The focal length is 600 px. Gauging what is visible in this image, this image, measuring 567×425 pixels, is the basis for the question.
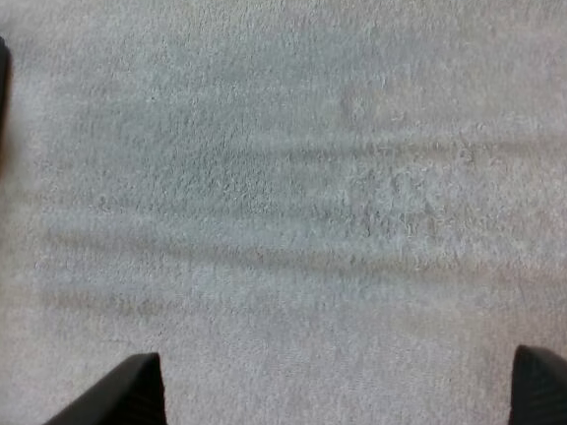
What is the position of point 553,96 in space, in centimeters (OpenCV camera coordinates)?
(14.9, -6.4, 32.9)

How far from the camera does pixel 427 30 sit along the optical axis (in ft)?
1.215

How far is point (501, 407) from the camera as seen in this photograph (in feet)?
1.040

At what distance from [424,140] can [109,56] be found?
280 millimetres

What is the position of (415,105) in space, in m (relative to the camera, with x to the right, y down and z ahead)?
(0.081, -0.065, 0.366)

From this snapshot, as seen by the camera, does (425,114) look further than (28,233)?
No

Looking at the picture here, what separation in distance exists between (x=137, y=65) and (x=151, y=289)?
18.0 cm

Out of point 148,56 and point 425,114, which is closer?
point 425,114

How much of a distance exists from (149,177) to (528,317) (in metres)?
0.284

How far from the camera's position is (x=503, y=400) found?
0.317 metres

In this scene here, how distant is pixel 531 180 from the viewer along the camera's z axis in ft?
1.075

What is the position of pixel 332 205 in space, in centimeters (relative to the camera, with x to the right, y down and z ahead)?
(3.1, -0.5, 38.3)

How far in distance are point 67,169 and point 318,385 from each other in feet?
0.915

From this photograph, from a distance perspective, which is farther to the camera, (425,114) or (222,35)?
(222,35)

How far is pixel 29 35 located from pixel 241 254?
0.310 metres

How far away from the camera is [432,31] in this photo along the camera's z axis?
1.210ft

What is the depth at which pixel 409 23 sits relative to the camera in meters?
0.377

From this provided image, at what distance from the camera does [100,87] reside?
500mm

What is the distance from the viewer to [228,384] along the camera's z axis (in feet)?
1.308

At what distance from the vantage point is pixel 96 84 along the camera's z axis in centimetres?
50.2

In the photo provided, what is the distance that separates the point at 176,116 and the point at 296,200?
0.412ft
